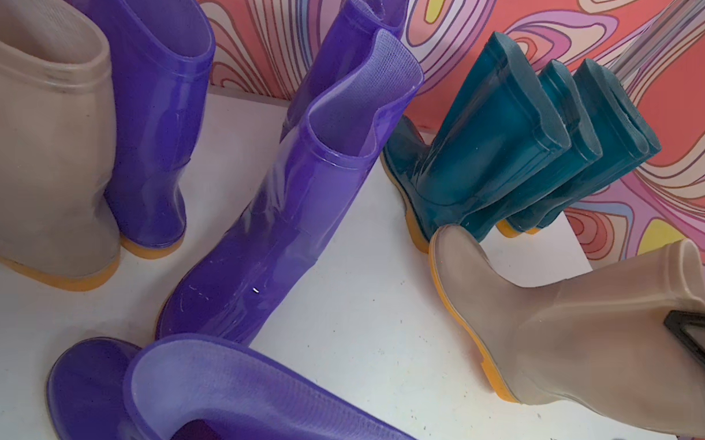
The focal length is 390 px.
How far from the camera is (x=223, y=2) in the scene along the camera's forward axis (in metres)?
0.560

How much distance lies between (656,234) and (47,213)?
2.941 feet

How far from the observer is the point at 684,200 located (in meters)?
0.638

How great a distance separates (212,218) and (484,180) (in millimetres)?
336

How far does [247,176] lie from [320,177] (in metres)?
0.291

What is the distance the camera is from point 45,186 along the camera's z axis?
0.293 metres

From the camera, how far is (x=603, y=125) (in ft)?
1.706

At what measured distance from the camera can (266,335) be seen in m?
0.452

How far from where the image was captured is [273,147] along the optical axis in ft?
1.966

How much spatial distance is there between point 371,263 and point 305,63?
31.6 centimetres

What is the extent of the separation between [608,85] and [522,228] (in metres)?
0.256

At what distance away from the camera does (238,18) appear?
57.8 cm

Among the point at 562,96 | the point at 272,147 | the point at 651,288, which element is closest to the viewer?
the point at 651,288

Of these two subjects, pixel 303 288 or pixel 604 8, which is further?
pixel 604 8

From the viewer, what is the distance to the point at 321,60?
0.408 m

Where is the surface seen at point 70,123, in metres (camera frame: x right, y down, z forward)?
(-0.148, -0.048, 0.247)

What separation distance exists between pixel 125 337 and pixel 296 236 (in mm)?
186

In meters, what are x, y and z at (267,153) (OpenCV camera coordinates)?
(-0.114, -0.087, 0.590)

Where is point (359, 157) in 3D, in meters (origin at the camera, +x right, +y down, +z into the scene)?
(0.007, -0.039, 0.272)

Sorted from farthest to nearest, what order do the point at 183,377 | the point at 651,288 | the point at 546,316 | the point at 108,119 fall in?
1. the point at 546,316
2. the point at 651,288
3. the point at 108,119
4. the point at 183,377

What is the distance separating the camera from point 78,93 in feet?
0.756

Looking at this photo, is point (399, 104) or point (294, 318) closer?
point (399, 104)

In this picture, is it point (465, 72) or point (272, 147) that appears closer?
point (272, 147)
